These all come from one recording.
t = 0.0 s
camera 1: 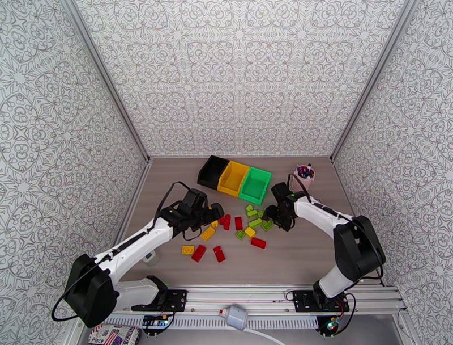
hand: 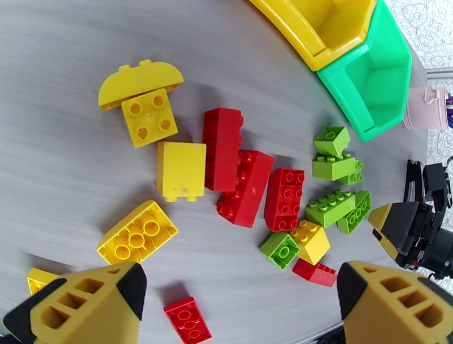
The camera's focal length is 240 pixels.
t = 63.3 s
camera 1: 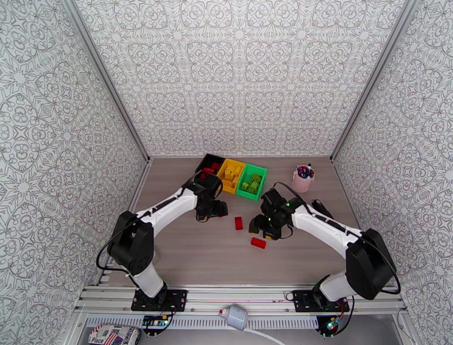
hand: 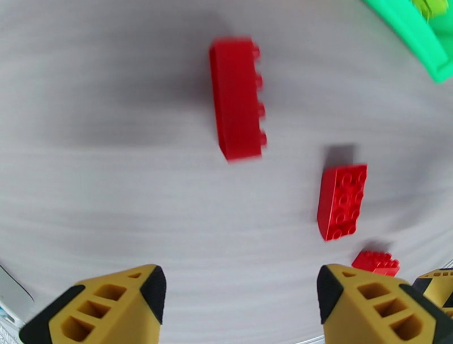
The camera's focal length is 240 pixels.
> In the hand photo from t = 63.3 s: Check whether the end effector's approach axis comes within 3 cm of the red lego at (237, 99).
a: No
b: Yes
a: No
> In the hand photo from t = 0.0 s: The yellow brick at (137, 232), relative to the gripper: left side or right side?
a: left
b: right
a: left
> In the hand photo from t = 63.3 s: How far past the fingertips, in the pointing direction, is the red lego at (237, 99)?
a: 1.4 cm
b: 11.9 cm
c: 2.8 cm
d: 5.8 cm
d: 5.8 cm
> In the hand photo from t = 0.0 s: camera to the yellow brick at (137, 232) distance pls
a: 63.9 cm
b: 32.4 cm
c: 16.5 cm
c: 16.5 cm
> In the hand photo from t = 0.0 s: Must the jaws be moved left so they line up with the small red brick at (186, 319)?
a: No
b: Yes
b: Yes
